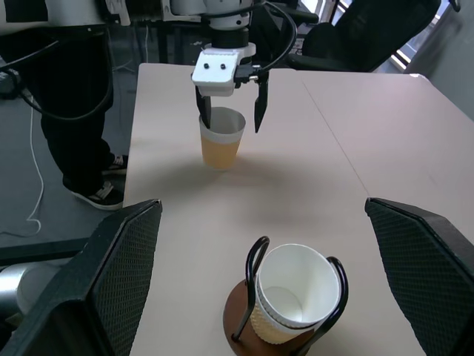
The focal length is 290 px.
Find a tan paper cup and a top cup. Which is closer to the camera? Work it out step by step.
Tan paper cup: at (221, 140), depth: about 42.1 cm
Top cup: at (313, 283), depth: about 29.0 cm
Comparison: 29.0 < 42.1
Closer to the camera: top cup
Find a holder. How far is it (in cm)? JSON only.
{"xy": [244, 341], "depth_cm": 30.6}
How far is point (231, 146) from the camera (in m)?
0.437
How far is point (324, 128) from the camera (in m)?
0.585
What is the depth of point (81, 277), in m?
0.060
